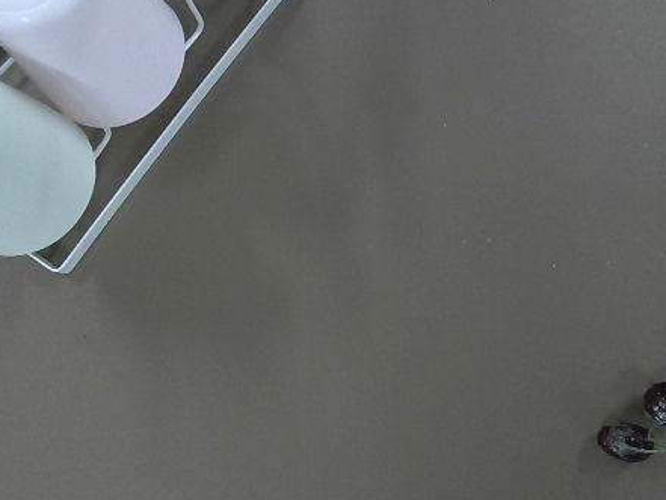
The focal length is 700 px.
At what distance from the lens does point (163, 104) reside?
435 mm

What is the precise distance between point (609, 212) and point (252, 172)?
0.22 m

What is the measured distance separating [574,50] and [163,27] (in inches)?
9.99

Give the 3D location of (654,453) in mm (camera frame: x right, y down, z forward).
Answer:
(186, 118, 403)

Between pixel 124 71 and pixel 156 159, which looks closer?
pixel 124 71

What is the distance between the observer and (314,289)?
42.0cm

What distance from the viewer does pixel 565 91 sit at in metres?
0.43

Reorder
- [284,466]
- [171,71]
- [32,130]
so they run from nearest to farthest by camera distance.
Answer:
[32,130], [171,71], [284,466]

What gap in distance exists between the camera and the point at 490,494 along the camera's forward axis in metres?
0.40

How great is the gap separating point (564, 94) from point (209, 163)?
0.22 m

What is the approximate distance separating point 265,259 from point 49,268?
0.408 ft

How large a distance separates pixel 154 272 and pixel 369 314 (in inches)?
5.14

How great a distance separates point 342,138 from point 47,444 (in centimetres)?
24.9

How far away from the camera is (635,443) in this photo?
1.263 feet

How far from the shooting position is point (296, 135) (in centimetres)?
43.2

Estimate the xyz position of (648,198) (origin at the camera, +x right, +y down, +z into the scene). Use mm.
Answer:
(192, -31, 422)

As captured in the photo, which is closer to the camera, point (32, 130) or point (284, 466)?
point (32, 130)

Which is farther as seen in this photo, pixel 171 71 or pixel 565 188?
pixel 565 188

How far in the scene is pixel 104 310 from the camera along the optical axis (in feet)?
1.38

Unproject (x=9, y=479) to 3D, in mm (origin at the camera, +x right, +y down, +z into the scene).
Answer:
(-185, 132, 410)

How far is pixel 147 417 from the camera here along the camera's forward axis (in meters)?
0.41

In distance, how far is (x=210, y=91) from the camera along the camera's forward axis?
1.432 ft

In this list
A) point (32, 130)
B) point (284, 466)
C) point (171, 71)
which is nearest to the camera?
point (32, 130)
